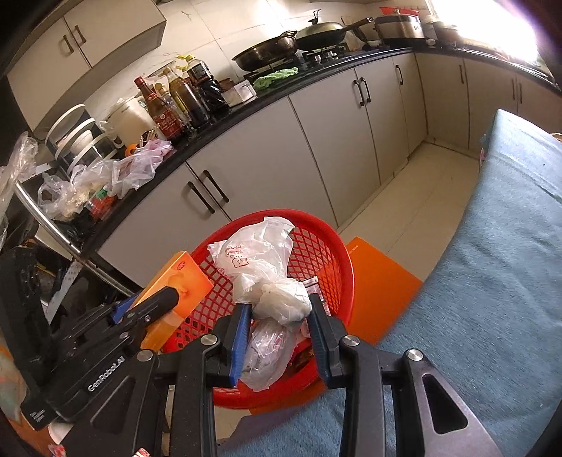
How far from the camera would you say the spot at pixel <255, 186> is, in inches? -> 27.5 in.
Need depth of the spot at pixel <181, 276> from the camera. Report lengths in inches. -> 7.0 in.
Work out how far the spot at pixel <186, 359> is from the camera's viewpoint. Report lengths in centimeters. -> 6.4 cm.
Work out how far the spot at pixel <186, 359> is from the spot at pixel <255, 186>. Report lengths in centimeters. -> 67.5 cm.
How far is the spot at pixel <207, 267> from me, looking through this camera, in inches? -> 10.6 in.
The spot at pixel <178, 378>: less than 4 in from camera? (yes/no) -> Yes.
